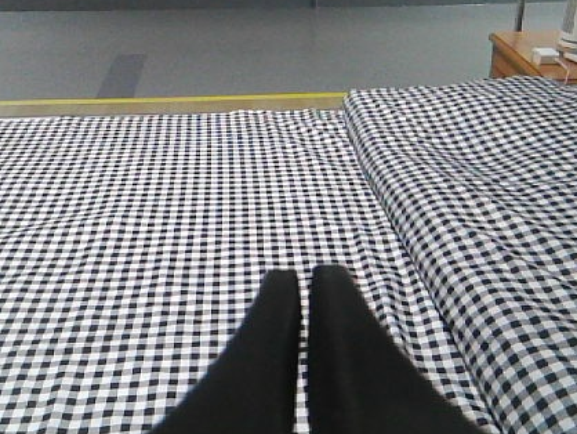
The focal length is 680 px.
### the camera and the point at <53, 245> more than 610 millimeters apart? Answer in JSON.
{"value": true}

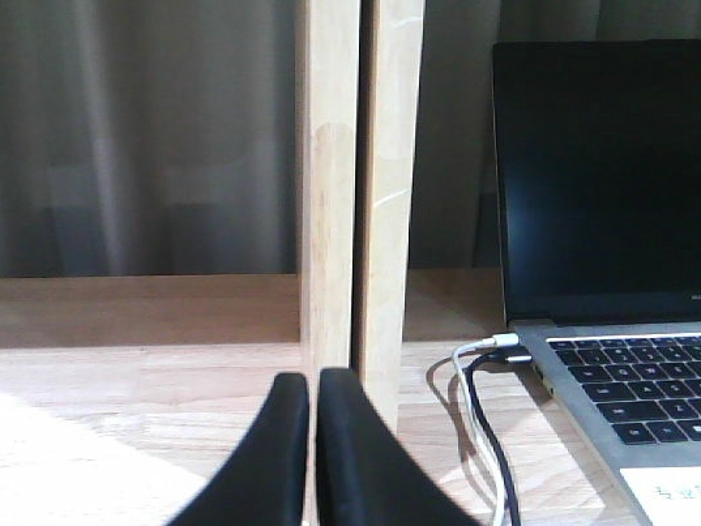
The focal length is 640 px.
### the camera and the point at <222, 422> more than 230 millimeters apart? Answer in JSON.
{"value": true}

